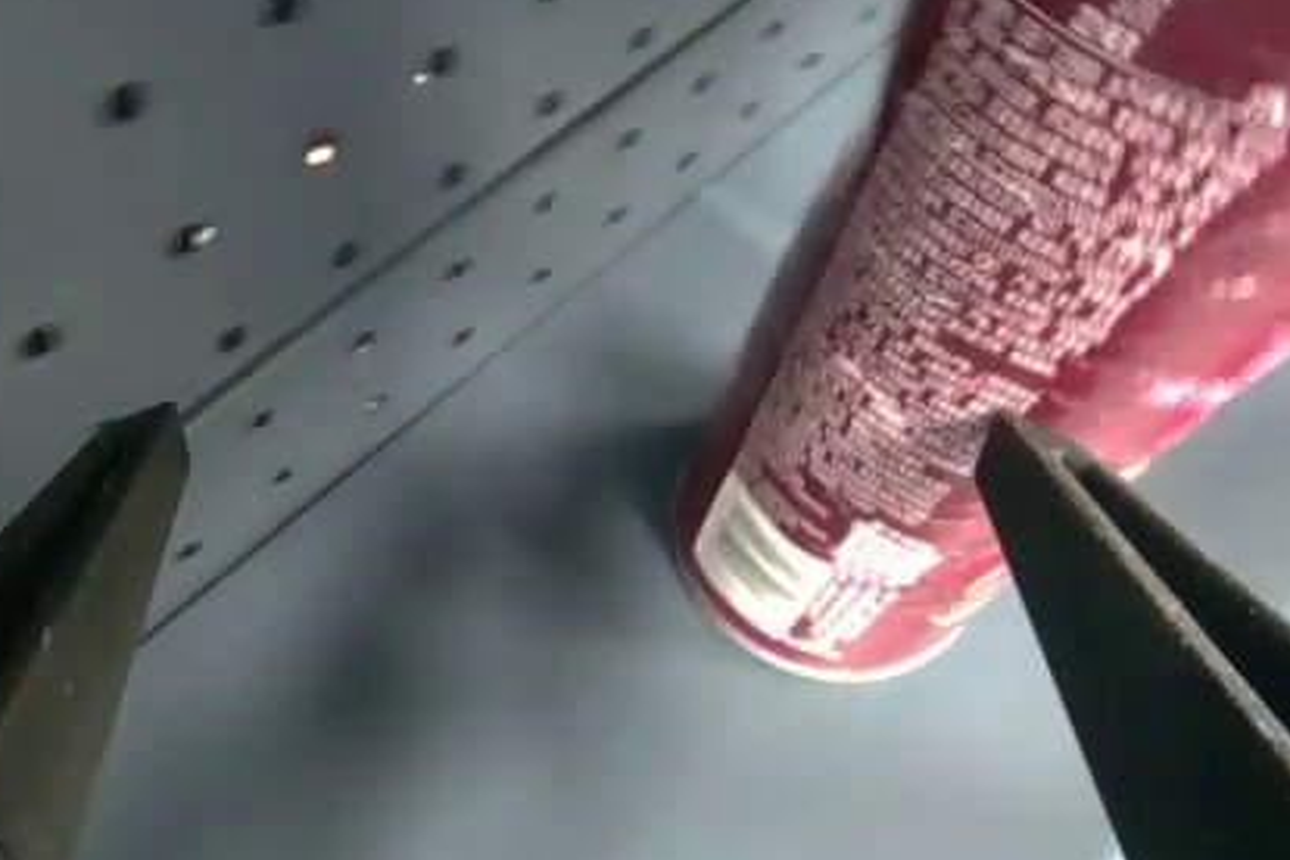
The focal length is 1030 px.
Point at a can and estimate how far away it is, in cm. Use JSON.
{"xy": [1182, 135], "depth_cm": 8.9}
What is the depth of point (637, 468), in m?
0.223
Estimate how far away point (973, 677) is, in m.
0.203
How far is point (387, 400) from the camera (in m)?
0.217
